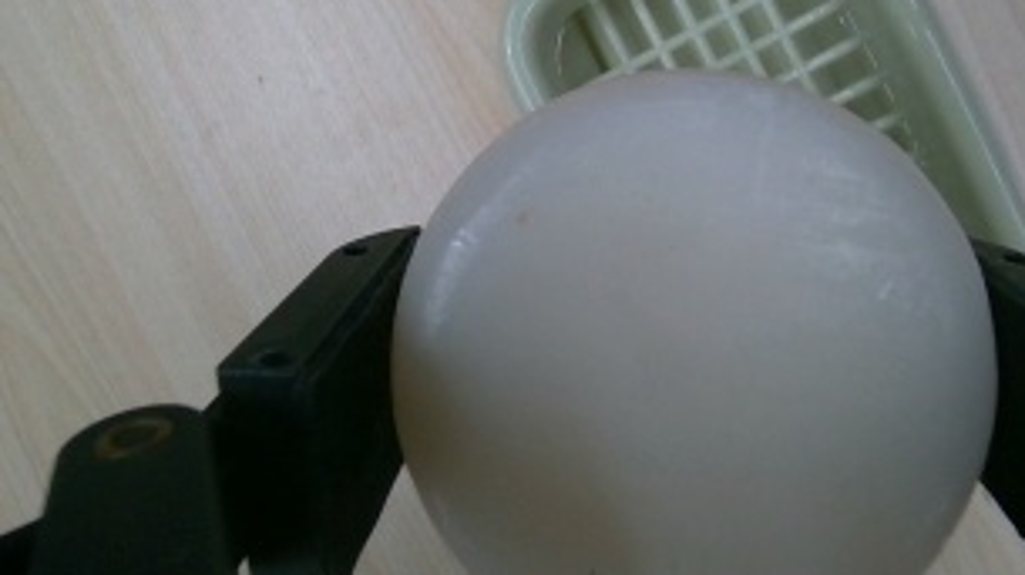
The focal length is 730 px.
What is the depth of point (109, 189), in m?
0.199
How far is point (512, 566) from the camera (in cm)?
7.9
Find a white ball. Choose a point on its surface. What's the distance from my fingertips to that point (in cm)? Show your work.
Where the fingertips would meet: pixel (658, 260), depth ≈ 11.2 cm
White ball: pixel (697, 371), depth ≈ 7.2 cm
Forward = object depth - fingertip depth = 7.2 - 11.2 = -4.0 cm
Right of the fingertips ≈ 0.1 cm
Down from the fingertips ≈ 0.9 cm
Straight-line distance = √(forward² + right² + down²) = √((-4.0)² + 0.1² + 0.9²) = 4.1 cm
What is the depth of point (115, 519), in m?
0.054
